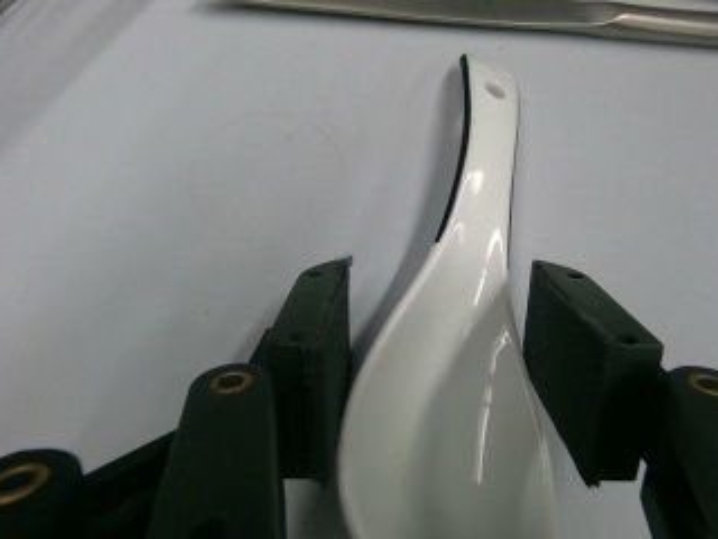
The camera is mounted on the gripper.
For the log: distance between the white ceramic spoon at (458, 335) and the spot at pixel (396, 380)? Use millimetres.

approx 15 millimeters

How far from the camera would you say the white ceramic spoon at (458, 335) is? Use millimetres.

Estimated at 94 millimeters.

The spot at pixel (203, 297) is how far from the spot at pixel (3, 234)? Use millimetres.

They're about 50 millimeters apart.

